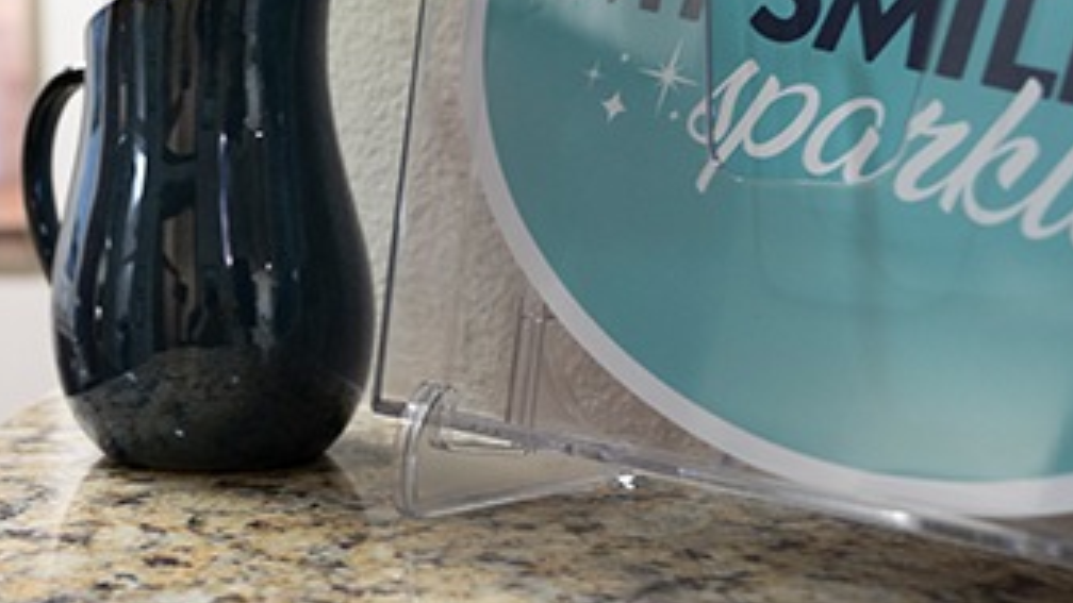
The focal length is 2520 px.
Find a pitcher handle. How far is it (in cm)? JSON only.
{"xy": [46, 164], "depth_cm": 76.6}
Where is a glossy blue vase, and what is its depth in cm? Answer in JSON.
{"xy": [209, 221], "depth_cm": 69.8}
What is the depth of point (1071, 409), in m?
0.580
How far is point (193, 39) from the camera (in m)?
0.702
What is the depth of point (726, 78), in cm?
64.9
